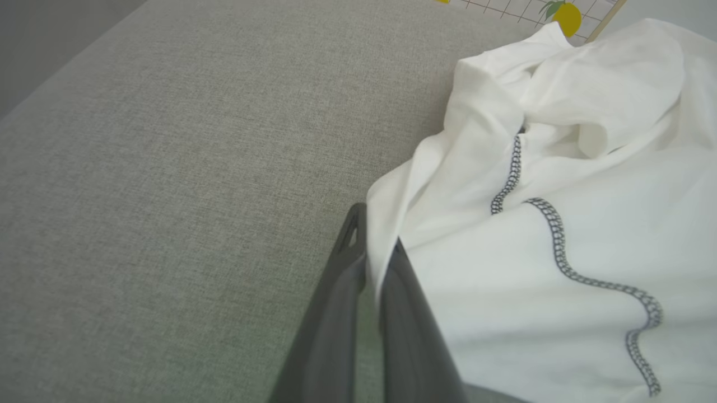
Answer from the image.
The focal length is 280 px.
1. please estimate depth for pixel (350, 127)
18.3 centimeters.
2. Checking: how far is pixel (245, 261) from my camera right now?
13.8 centimeters.
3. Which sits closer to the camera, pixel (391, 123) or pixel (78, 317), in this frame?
Pixel (78, 317).
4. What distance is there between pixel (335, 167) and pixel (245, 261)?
7.2 centimeters.
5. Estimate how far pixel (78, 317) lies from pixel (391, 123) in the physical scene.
19.5 centimeters.
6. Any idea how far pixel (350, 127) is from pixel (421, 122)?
4.9 centimeters.
